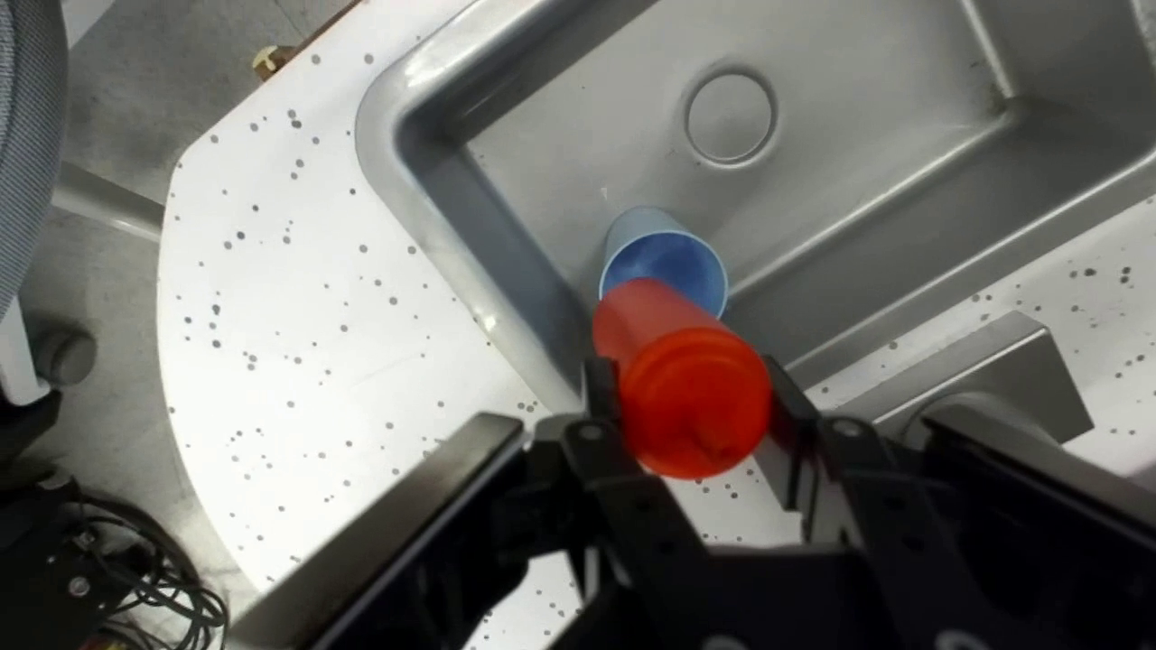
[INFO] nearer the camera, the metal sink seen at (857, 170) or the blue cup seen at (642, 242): blue cup
